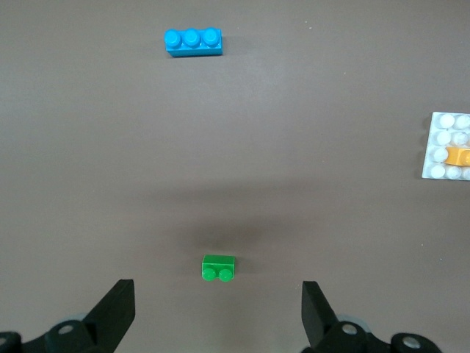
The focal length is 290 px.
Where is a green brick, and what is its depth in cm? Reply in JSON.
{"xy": [217, 266], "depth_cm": 55.3}
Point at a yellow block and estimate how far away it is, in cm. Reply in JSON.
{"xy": [459, 156], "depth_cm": 51.9}
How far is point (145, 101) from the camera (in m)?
0.532
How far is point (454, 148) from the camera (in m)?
0.524
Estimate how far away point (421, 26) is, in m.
0.509
